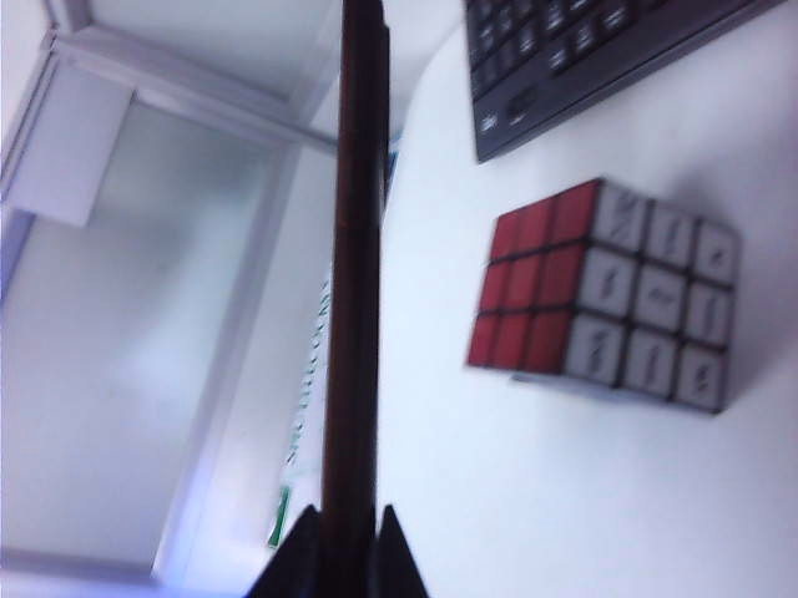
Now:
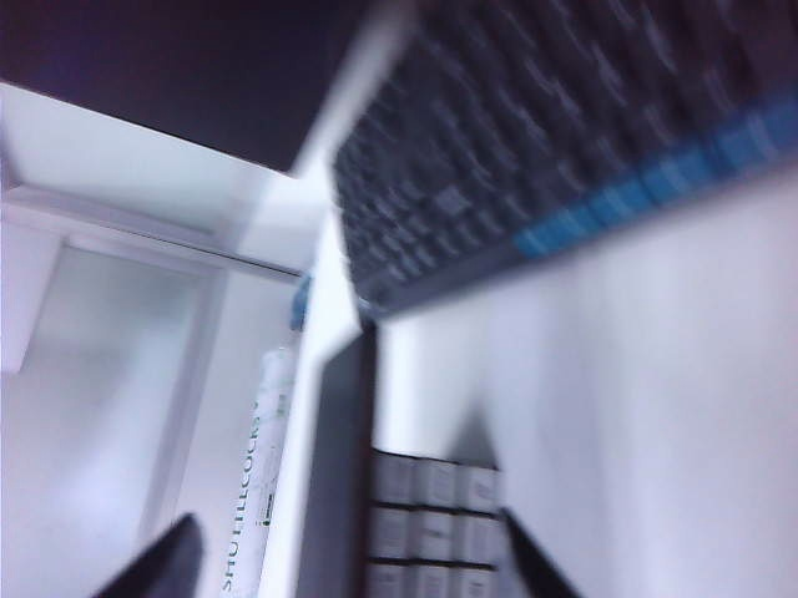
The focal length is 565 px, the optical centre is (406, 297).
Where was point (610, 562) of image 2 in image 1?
out of view
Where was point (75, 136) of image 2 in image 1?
out of view
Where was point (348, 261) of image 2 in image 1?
[470, 76]
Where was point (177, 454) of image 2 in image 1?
[240, 332]
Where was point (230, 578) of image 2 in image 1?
[290, 457]
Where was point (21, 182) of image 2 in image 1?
[92, 20]
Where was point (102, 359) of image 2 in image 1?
[167, 226]
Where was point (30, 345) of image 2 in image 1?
[94, 204]
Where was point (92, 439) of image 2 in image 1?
[155, 307]
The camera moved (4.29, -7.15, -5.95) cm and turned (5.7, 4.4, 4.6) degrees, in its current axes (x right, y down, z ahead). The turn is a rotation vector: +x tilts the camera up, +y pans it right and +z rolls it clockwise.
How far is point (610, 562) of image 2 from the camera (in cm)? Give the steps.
Match in image 1: out of view, so can't triangulate
Estimated depth ~ 18.1 cm
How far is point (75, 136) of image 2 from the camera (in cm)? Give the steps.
Match in image 1: out of view, so can't triangulate
Estimated depth ~ 56.9 cm
